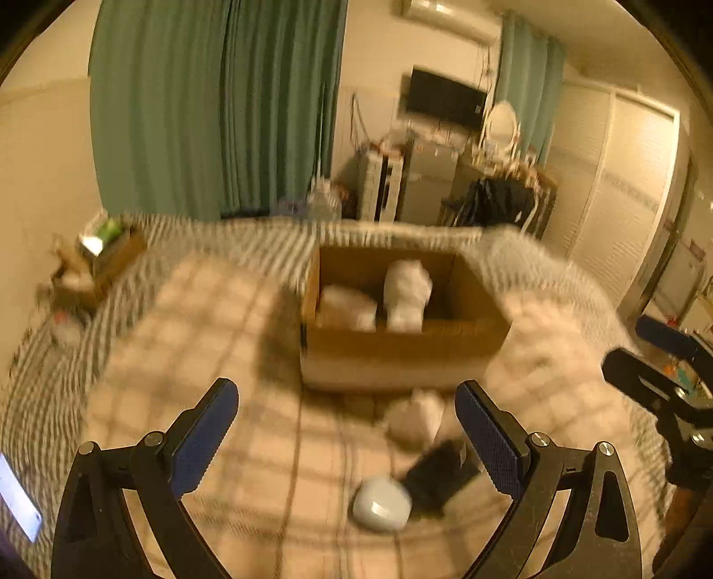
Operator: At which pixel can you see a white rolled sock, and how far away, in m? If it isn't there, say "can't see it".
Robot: x=407, y=296, 0.368 m
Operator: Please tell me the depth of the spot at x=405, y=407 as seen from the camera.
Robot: 0.273 m.
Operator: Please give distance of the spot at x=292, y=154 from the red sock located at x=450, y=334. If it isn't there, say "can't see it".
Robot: can't see it
